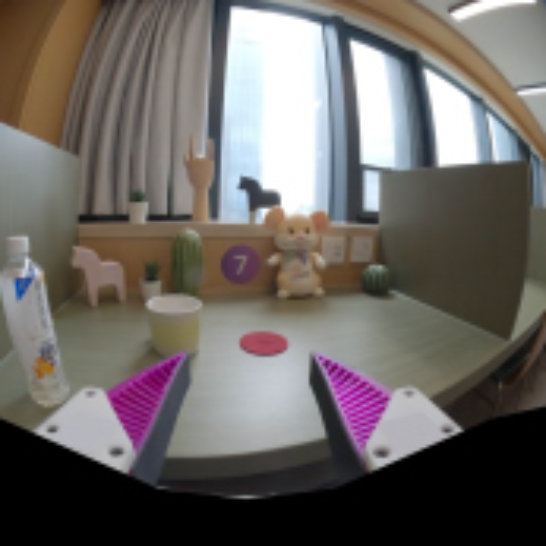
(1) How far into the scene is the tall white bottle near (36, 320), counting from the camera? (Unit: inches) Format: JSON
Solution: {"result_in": 8.5}
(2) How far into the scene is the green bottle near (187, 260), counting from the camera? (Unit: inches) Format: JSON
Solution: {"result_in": 27.3}
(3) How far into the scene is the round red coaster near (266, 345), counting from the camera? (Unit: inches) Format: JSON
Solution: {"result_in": 19.5}
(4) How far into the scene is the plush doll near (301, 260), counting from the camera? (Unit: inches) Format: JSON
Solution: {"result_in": 30.7}
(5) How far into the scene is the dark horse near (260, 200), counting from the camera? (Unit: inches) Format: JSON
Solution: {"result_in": 34.2}
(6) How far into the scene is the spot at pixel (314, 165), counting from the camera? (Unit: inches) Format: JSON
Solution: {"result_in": 58.7}
